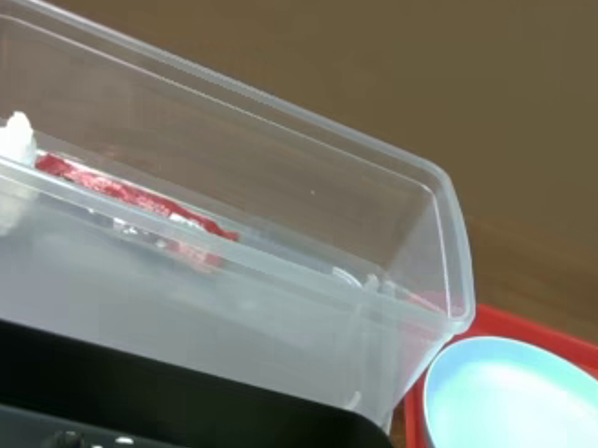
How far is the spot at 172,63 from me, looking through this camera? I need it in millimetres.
About 398 millimetres
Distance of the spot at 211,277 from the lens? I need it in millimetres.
About 258 millimetres
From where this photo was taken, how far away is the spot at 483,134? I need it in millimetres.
About 586 millimetres
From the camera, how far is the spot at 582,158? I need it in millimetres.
About 585 millimetres
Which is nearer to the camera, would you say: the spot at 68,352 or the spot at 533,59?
The spot at 68,352
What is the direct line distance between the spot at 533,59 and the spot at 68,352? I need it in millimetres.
About 473 millimetres
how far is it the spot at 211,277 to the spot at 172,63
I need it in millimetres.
About 191 millimetres
